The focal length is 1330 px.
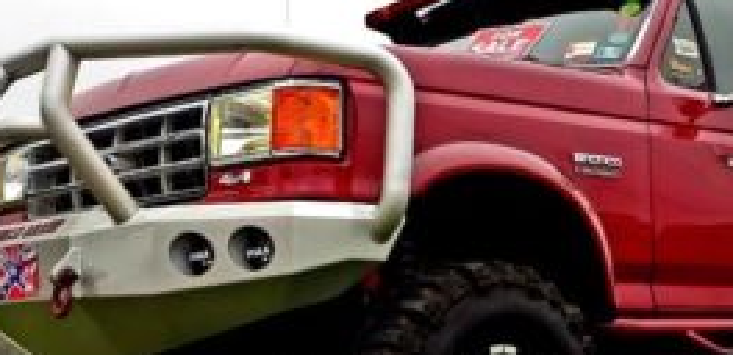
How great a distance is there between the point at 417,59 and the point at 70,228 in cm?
116

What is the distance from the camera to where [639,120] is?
15.3 ft

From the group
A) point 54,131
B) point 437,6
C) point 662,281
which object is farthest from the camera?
point 437,6

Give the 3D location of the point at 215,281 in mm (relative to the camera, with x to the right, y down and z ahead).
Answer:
(-417, 291, 3761)

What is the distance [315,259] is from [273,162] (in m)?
0.34

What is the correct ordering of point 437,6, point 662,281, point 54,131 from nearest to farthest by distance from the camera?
point 54,131, point 662,281, point 437,6

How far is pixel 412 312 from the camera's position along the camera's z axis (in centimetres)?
385

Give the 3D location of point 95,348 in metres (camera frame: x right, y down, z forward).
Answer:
(-0.83, 0.53, 4.21)

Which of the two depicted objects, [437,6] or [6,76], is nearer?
[6,76]

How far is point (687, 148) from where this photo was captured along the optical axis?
4783mm

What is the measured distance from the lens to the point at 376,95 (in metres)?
3.94

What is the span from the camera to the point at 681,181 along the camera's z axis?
474cm

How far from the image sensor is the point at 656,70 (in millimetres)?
4835

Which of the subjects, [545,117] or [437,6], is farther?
[437,6]

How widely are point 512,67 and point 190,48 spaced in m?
1.14

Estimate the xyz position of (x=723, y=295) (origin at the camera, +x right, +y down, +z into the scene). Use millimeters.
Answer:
(1347, 442, 4912)

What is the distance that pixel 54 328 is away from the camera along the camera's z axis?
425cm

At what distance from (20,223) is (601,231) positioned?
195 cm

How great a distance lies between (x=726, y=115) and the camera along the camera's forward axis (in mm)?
4975

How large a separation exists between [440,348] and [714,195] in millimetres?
1540

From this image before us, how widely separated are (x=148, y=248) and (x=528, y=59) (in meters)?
1.66

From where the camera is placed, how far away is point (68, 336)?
167 inches

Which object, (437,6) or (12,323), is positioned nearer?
(12,323)
